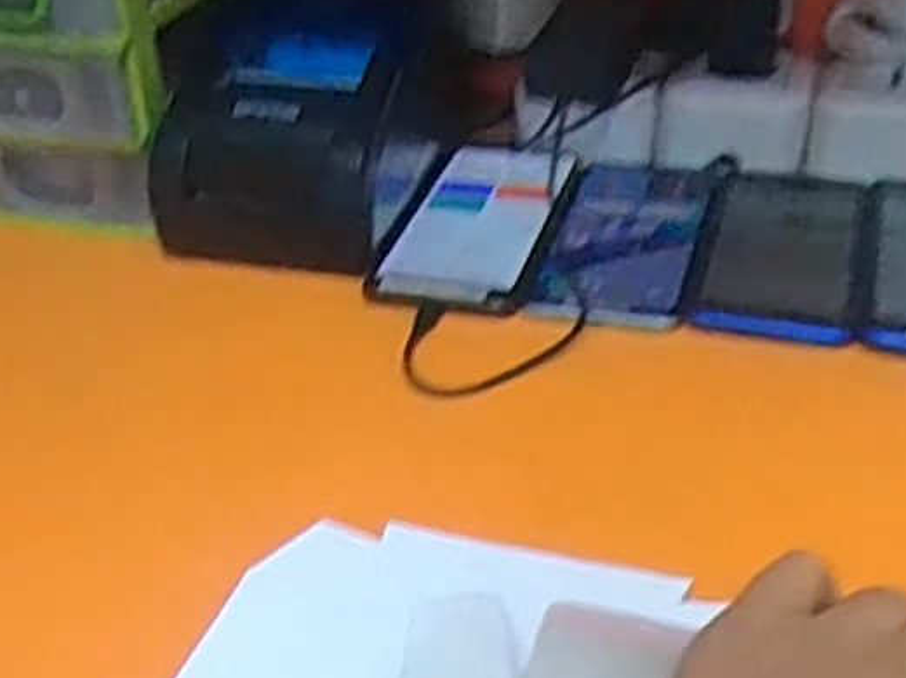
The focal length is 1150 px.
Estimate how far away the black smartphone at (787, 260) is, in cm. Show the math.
Opposite edges: (699, 249), (860, 272)
Actual size parallel to the image plane ≈ 8.1 cm
Apparent size = sqrt((860 - 699)^2 + (272 - 249)^2) = 163 px
Depth = focal length * actual size / apparent size = 1150 * 8.1 / 163 = 57.1 cm
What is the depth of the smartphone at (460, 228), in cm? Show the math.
Opposite edges: (367, 290), (578, 163)
Actual size parallel to the image plane ≈ 13.1 cm
Apparent size = sqrt((578 - 367)^2 + (290 - 163)^2) = 246 px
Depth = focal length * actual size / apparent size = 1150 * 13.1 / 246 = 61.2 cm
